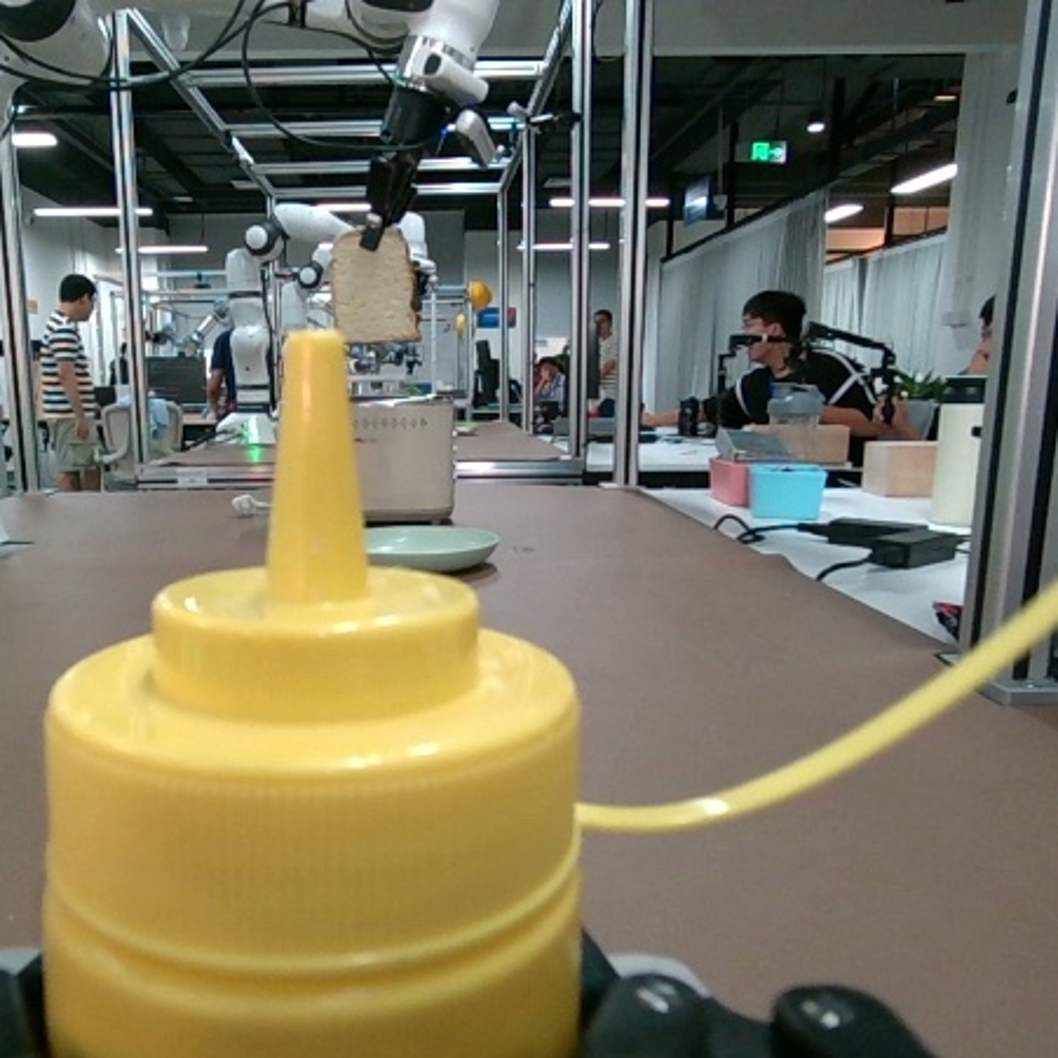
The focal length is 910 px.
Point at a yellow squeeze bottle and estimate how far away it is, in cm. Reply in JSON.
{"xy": [313, 901], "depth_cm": 7.8}
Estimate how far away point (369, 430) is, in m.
1.253
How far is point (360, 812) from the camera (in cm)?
7.8
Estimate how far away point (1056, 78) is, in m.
0.509
